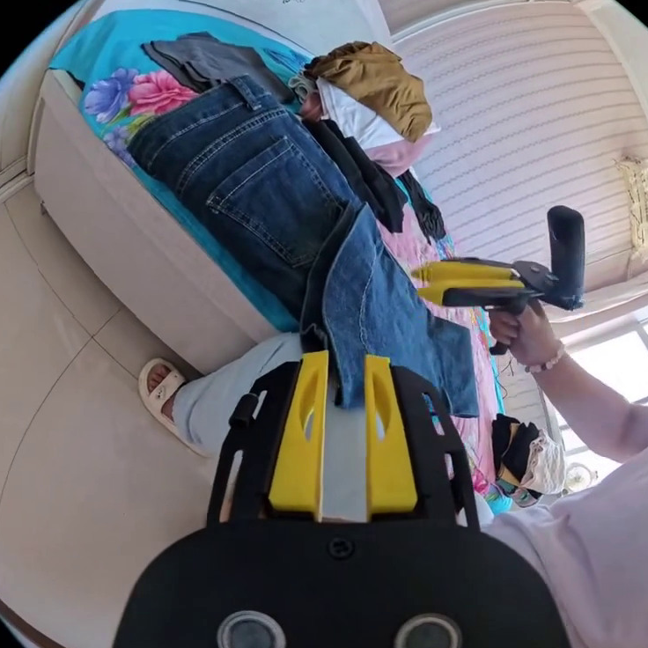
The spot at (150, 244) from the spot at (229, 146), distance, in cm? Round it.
Approximately 21 cm
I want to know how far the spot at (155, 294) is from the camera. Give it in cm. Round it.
Approximately 46 cm
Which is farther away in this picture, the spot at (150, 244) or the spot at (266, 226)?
The spot at (150, 244)
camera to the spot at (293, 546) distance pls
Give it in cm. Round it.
Approximately 4 cm
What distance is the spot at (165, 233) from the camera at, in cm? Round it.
Approximately 32 cm
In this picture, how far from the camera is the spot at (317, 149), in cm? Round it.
Approximately 35 cm
